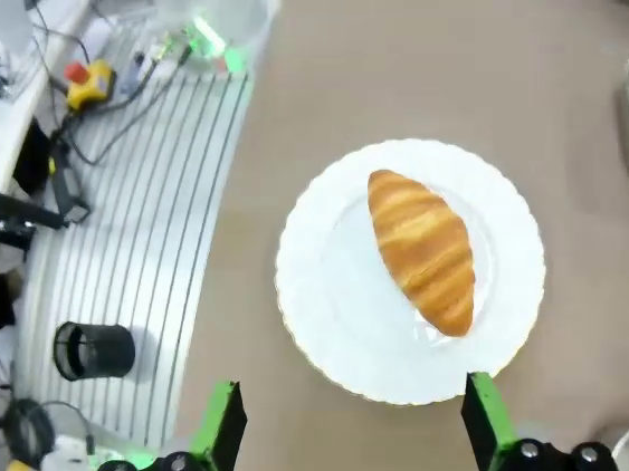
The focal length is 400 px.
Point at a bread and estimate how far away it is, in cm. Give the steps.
Location: (423, 251)
Opposite edges: (408, 178), (444, 335)
Span in pixels = sqrt((444 - 408)^2 + (335 - 178)^2) = 161 px
Physical span ≈ 12.6 cm
Distance from the camera = focal length * physical span / span in pixels = 400 * 12.6 / 161 = 31.3 cm
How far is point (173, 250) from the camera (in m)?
0.556
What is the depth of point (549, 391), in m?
0.293
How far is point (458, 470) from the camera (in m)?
0.299
